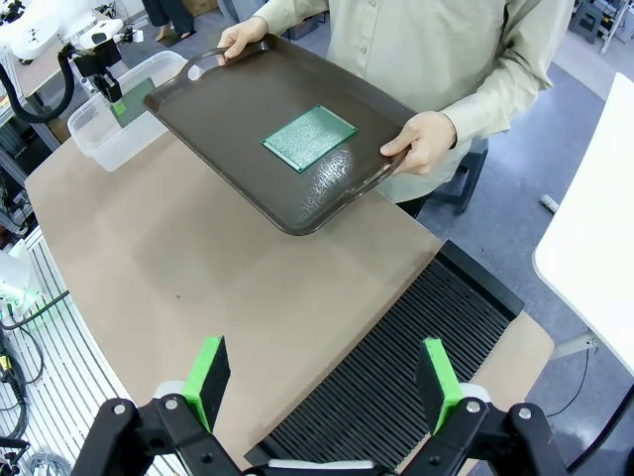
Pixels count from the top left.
Am I right that the spot at pixel (614, 133) is closer to the camera than the tray at pixel (222, 103), or not? (Y/N)

N.

Please determine whether the spot at pixel (99, 73) is closer to the camera than the spot at pixel (581, 111). (Y/N)

Y.

How far does the spot at pixel (600, 395) lie from the point of view of this shot? Round it.

~1.23 meters.

How far off is the spot at pixel (168, 77) from whoever took this picture? Round it.

~0.84 meters.

